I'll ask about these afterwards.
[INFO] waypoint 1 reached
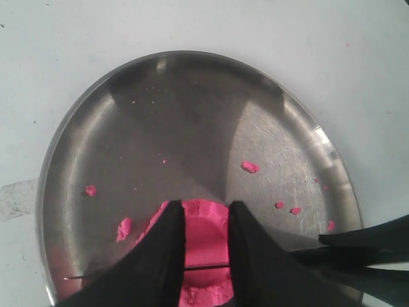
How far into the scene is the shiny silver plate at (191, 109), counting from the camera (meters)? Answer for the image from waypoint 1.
about 0.268 meters
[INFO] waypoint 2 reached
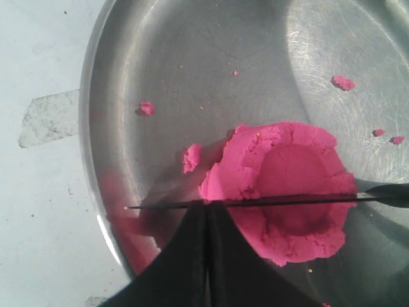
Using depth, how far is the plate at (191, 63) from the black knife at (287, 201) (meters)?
about 0.086 meters
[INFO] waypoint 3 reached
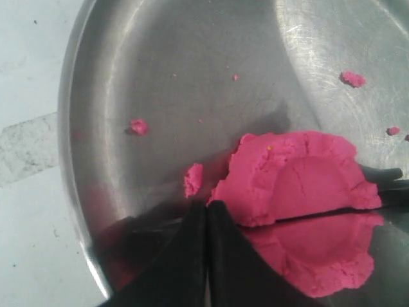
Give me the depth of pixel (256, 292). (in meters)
about 0.065 meters
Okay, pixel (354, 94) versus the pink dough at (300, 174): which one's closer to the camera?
the pink dough at (300, 174)
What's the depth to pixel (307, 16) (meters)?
about 0.182 meters
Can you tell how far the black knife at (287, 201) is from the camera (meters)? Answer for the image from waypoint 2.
about 0.146 meters
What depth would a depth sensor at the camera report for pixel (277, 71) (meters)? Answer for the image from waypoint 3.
about 0.168 meters
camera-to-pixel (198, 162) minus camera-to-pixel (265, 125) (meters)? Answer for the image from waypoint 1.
about -0.045 meters
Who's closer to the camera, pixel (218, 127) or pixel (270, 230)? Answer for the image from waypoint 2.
pixel (270, 230)
